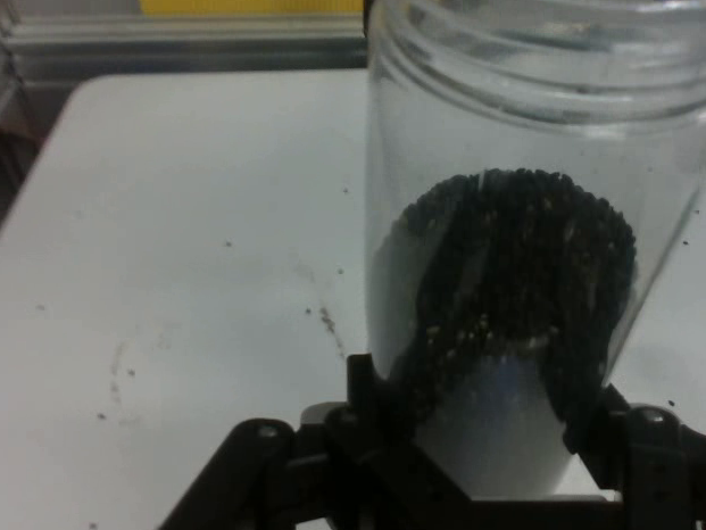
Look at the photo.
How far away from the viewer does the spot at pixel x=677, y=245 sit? 42.1 cm.
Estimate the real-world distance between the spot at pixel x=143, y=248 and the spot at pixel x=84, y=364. 9.1 cm.
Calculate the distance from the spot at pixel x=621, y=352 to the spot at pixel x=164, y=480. 24.0 cm.
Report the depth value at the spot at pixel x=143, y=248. 43.8 cm.
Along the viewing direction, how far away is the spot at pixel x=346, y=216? 45.2 cm.
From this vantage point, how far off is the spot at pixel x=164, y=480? 32.6 cm.
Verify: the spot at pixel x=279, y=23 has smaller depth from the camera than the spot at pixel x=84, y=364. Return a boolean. False
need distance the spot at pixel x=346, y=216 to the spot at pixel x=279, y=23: 37.7 cm.
